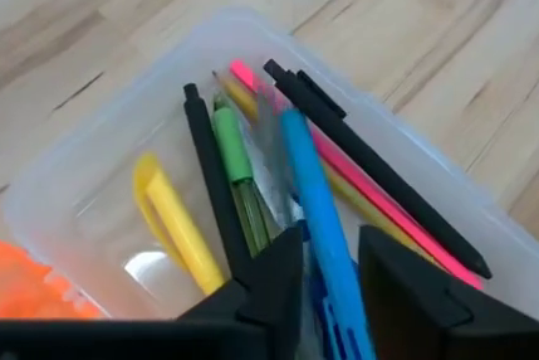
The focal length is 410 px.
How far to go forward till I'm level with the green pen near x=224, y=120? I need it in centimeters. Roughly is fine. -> 9
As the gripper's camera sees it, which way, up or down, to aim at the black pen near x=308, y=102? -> up
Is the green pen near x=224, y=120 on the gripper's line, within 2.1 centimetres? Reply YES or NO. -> NO
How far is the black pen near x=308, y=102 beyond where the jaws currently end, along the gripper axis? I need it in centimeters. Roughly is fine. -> 9
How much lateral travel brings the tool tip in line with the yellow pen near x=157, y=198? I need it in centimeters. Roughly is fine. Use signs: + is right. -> -7
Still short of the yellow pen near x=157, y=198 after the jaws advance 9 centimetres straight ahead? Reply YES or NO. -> NO
